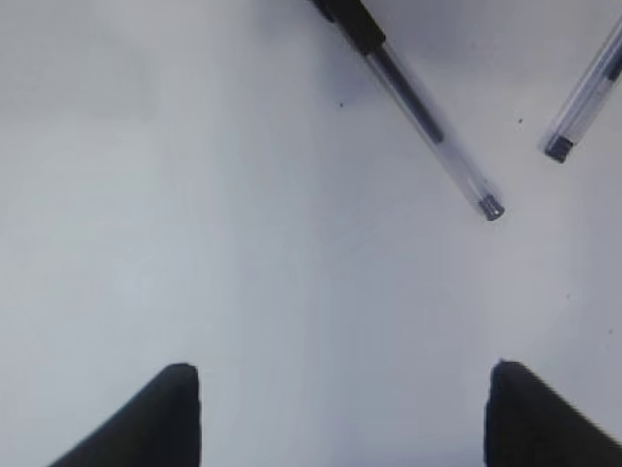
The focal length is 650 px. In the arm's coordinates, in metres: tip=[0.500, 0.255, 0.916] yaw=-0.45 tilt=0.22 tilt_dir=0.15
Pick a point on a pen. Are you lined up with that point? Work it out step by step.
Pen: pixel (366, 36)
Going straight down, the gripper lands at: (276, 233)
Offset right in the picture: about 0.033 m
Offset up in the picture: about 0.072 m
Picture right, in the arm's axes = (cos(yaw), sin(yaw)) = (cos(-0.45), sin(-0.45)) = (0.900, -0.435)
Picture up, in the arm's axes = (-sin(yaw), cos(yaw)) = (0.435, 0.900)
Move = offset right * picture right + offset up * picture up = 0.033 * (0.900, -0.435) + 0.072 * (0.435, 0.900) = (0.061, 0.050) m
New position = tip + move = (0.500, 0.255) + (0.061, 0.050) = (0.561, 0.305) m
Length of the move = sqrt(0.061^2 + 0.050^2) = 0.079 m
Lined up (within 0.02 m)? 0.079 >= 0.02, so no
